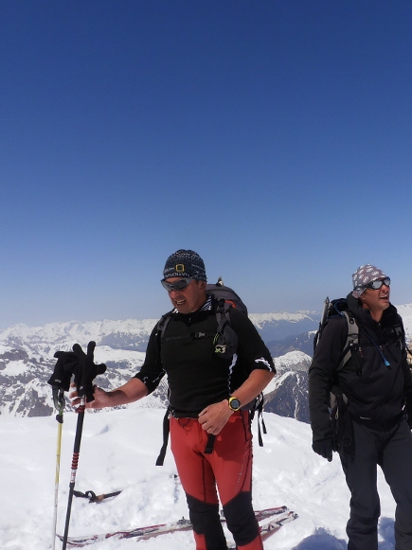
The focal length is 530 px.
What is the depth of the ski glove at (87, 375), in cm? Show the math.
Edge pixels: (89, 342), (91, 400)
Real span ≈ 25.7 cm
Apparent span = √((91 − 89)² + (400 − 342)²) = 58 px
Distance = focal length × real span ÷ apparent span = 530 × 25.7 ÷ 58 = 234.8 cm
